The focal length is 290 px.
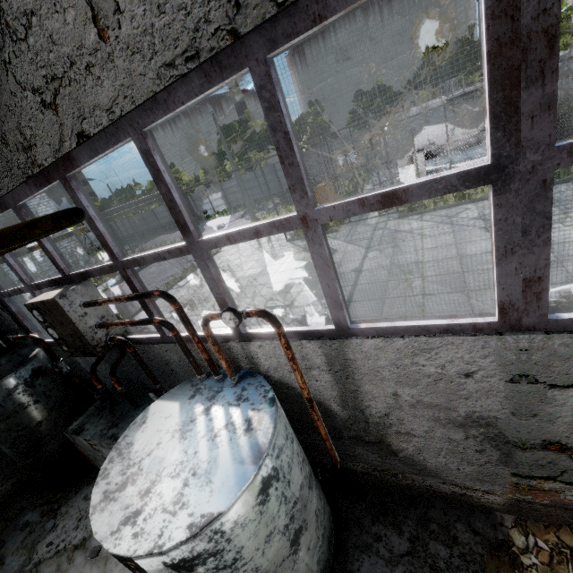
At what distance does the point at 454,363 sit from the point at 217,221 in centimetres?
3469

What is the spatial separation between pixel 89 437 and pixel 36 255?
2988 cm

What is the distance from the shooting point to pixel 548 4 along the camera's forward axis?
4.45 feet

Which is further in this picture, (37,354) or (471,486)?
(37,354)

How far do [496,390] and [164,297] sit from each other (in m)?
3.34

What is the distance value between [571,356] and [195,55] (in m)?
3.47

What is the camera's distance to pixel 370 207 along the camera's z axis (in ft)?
6.98

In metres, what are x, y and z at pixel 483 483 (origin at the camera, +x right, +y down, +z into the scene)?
(2.17, 2.18, 3.16)

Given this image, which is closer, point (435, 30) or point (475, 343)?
point (475, 343)

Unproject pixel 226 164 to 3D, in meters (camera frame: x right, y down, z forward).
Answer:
(-7.82, -16.05, 37.62)

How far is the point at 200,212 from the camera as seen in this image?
39.0m

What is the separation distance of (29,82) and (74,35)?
0.81m

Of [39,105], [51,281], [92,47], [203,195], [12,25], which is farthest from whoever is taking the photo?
[203,195]

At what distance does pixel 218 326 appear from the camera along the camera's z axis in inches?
394

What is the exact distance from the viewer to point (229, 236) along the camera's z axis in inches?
108

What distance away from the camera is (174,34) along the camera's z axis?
1978mm

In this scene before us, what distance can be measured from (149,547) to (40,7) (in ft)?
13.9

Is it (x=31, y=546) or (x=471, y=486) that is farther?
(x=31, y=546)

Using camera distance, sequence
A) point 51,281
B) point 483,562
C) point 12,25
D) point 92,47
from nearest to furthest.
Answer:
point 92,47 < point 12,25 < point 483,562 < point 51,281

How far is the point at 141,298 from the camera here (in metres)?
3.33

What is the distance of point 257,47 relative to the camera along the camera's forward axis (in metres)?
1.87

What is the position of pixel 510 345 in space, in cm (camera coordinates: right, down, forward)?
(175, 46, 223)

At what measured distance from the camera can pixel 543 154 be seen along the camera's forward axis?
5.35 ft
